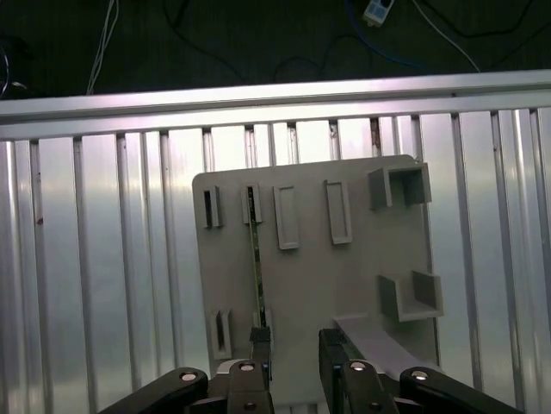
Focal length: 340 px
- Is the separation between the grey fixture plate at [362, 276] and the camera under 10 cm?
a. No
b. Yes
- a. No
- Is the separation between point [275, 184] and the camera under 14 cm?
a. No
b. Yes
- a. No
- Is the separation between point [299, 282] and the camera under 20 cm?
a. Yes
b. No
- b. No
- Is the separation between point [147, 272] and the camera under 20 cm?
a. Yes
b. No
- b. No
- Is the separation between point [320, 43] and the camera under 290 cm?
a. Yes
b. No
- a. Yes
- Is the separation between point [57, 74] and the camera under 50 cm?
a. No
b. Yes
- a. No
